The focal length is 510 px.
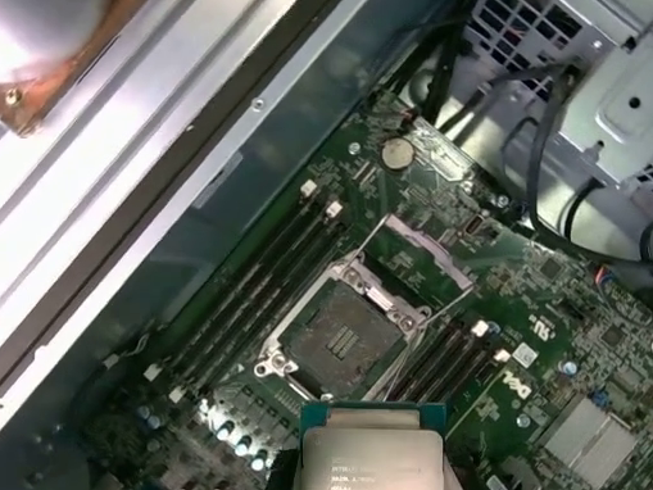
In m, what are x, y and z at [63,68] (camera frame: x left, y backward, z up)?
(0.178, -0.353, 0.119)

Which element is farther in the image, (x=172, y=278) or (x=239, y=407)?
(x=239, y=407)

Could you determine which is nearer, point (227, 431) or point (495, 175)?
point (227, 431)

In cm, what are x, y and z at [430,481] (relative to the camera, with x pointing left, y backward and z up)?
(-3.1, -14.7, -7.1)

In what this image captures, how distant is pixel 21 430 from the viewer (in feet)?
0.781

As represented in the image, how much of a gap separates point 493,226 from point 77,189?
0.925 ft

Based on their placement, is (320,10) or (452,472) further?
(320,10)

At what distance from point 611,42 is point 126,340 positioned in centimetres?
30.4

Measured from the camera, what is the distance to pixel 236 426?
321 mm

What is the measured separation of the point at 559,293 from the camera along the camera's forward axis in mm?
320

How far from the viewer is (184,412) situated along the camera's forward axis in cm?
32.2

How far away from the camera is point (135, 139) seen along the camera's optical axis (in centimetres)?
35.8

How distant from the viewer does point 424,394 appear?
1.032 ft

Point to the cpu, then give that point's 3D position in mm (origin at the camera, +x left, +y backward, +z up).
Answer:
[367, 485], at (-12, -147, -71)

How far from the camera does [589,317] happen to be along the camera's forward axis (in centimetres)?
31.9

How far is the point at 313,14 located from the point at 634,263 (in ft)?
0.814

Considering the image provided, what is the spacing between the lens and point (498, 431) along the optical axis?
31.5 cm
